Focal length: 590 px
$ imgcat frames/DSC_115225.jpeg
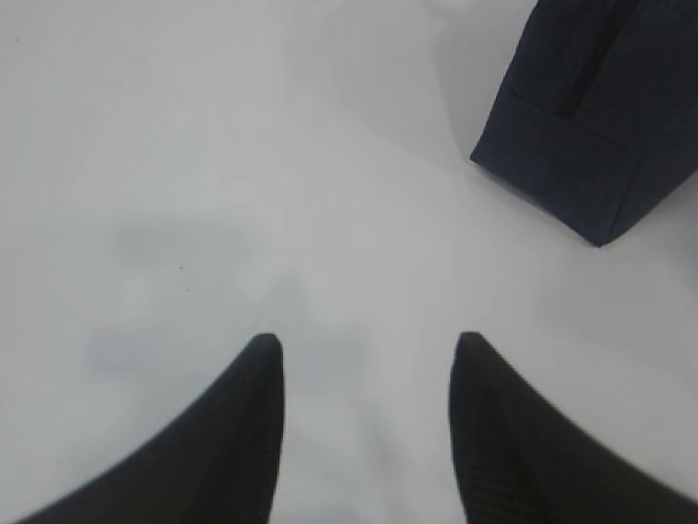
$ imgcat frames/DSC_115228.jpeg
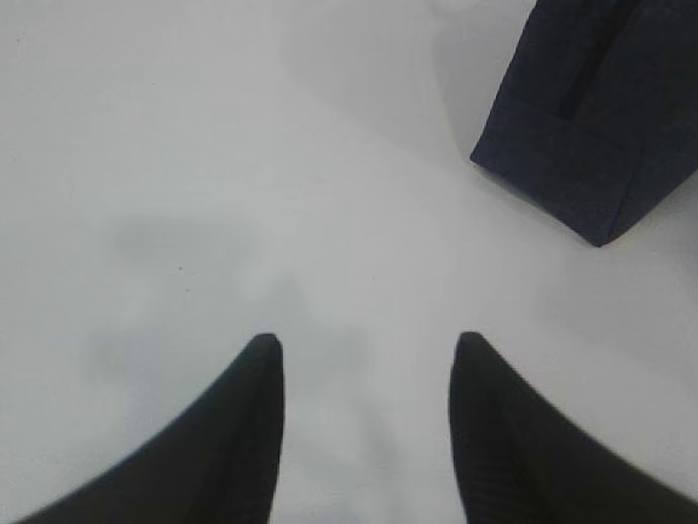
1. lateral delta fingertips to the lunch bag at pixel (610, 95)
15.3 centimetres to the right
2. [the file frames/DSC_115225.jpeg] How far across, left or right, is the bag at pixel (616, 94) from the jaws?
15.5 centimetres to the right
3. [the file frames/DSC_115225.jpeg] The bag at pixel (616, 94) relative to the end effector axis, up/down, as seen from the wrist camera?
1.3 centimetres up
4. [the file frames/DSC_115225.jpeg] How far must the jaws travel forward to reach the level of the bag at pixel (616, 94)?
26.9 centimetres
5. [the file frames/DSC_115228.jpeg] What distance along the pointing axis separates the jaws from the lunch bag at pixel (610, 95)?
27.1 centimetres
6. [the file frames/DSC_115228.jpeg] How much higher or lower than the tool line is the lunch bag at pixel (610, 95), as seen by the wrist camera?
1.2 centimetres up
